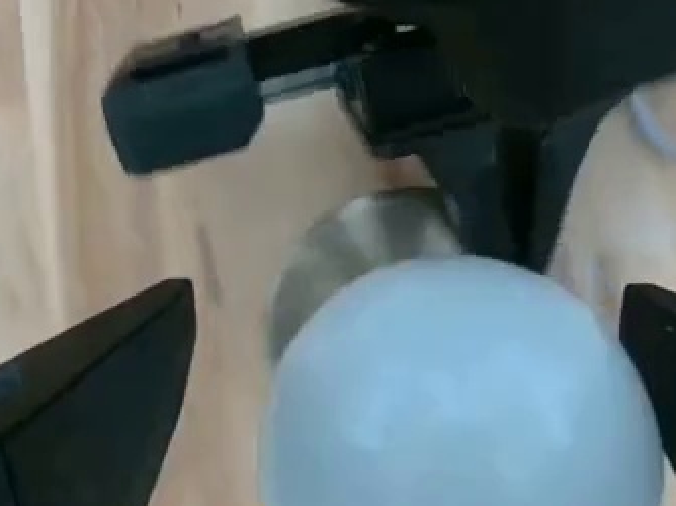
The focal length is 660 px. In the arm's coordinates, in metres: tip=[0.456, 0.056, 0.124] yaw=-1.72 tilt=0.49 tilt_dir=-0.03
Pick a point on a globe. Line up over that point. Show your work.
Globe: at (458, 399)
Going straight down, the gripper lands at: (416, 302)
Gap right in the picture ≈ 0.005 m
Gap up in the picture ≈ -0.011 m
Picture right, in the arm's axes = (cos(yaw), sin(yaw)) = (cos(-1.72), sin(-1.72)) = (-0.149, -0.989)
Picture up, in the arm's axes = (-sin(yaw), cos(yaw)) = (0.989, -0.149)
Move = gap right × picture right + gap up × picture up = 0.005 × (-0.149, -0.989) + (-0.011) × (0.989, -0.149) = (-0.012, -0.003) m
Target = tip + move = (0.456, 0.056) + (-0.012, -0.003) = (0.444, 0.053) m
Length of the move = √((-0.012)² + (-0.003)²) = 0.012 m
Lined up already (within 0.02 m)? 0.012 < 0.02, so yes
